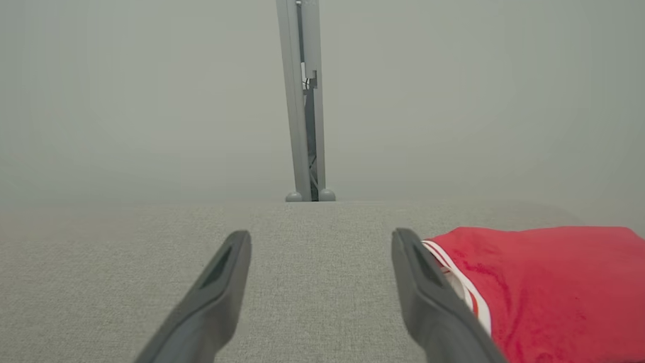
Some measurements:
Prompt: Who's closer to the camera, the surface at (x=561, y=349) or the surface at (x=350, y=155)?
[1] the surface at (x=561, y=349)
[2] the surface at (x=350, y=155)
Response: [1]

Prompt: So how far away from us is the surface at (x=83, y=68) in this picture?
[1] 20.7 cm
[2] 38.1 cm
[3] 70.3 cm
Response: [3]

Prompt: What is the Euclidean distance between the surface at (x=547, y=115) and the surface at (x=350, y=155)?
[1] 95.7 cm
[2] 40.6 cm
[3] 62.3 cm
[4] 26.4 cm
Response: [2]

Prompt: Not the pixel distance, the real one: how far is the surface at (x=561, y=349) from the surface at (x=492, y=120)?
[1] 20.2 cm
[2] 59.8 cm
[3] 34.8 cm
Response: [2]

